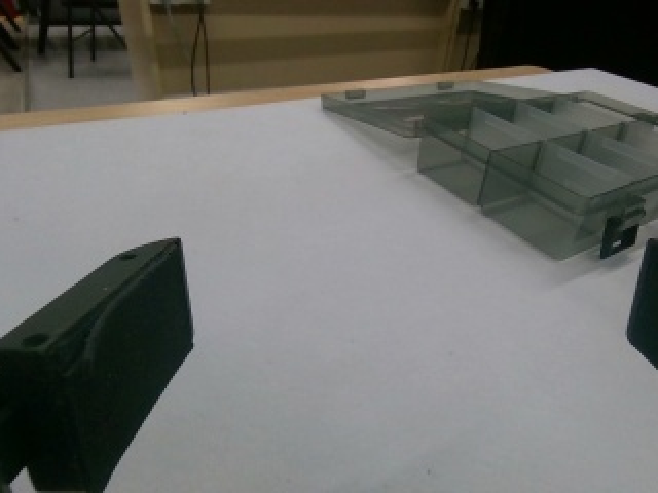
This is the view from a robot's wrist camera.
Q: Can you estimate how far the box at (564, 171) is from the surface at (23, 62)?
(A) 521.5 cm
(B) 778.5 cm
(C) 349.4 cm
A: C
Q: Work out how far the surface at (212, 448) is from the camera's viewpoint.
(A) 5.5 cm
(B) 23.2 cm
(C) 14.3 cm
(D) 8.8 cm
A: C
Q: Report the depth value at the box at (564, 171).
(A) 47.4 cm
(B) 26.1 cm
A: B
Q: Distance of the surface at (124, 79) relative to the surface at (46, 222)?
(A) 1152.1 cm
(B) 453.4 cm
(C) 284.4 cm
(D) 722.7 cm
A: C
